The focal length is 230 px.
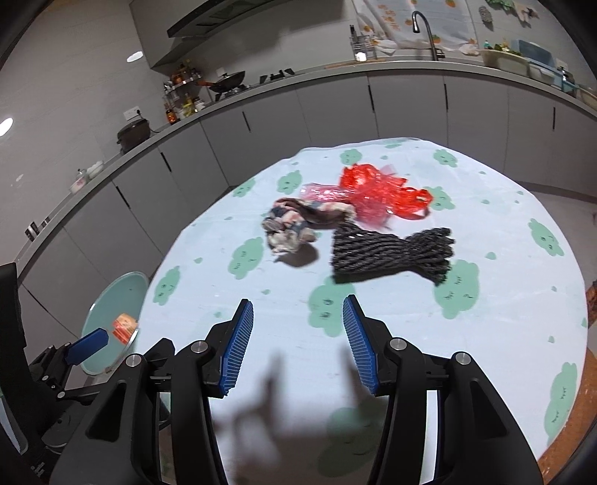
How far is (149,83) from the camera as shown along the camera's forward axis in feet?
4.68

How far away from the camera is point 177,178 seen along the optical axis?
4.569ft

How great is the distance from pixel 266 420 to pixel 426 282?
181 millimetres

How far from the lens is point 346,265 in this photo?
0.20m

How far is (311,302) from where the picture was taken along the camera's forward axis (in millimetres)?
212

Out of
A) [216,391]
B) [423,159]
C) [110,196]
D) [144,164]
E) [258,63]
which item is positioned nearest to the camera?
[216,391]

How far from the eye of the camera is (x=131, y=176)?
106.5cm

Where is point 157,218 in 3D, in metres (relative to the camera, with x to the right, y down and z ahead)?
(-0.882, -0.168, 1.277)

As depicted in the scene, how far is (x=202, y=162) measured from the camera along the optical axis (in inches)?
62.13

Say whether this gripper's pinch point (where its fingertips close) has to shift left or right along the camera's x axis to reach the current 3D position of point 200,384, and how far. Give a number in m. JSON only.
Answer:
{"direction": "left", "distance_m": 0.031}

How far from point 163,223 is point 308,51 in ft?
5.48

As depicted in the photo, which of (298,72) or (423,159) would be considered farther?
(298,72)

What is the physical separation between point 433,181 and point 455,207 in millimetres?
71

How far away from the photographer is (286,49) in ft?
4.43

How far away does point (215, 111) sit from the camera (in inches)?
54.82

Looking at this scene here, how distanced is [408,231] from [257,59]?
6.686ft

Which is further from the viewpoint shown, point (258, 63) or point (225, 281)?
point (258, 63)

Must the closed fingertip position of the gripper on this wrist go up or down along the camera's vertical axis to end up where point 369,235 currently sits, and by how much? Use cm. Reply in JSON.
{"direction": "up", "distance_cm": 4.5}

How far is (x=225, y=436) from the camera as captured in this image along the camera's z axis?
125 millimetres

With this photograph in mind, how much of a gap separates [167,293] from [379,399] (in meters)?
0.27

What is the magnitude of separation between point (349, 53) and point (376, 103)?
67.9 cm

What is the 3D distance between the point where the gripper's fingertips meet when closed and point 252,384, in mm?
90

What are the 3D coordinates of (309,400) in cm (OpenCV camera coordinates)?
(1.0, 11.5, 14.2)

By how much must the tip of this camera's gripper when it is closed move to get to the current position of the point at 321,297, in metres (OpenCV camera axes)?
(0.023, 0.013, 0.084)

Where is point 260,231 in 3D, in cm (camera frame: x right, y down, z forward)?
(-4.9, -1.9, 32.1)

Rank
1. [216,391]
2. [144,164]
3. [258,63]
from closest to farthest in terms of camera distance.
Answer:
[216,391] < [144,164] < [258,63]

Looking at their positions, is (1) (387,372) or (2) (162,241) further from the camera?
(2) (162,241)
